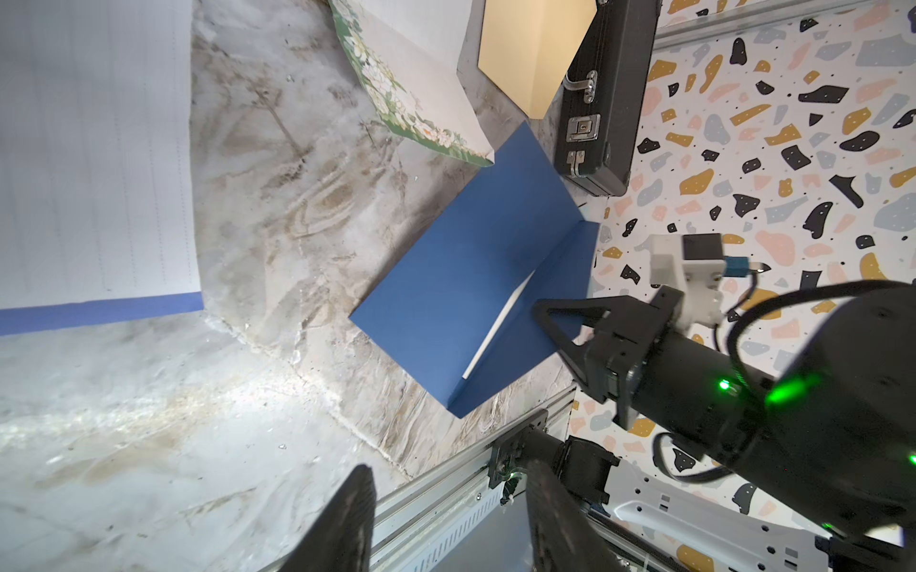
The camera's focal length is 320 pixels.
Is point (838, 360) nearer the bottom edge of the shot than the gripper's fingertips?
no
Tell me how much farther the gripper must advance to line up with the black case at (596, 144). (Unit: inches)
~15.2 in
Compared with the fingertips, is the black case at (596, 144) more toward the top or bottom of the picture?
top
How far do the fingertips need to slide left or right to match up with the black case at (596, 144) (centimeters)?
18.4 cm to the right
